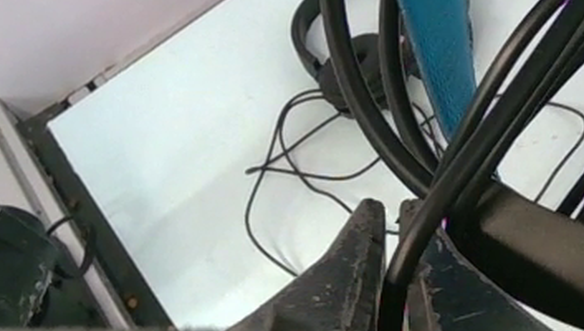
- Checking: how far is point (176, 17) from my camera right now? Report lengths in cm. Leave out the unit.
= 78.7
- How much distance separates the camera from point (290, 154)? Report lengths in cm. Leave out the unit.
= 57.4
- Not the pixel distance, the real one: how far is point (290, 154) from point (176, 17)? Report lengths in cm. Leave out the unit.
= 28.9
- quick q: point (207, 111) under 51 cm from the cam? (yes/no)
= no
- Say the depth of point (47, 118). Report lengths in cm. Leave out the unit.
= 72.5
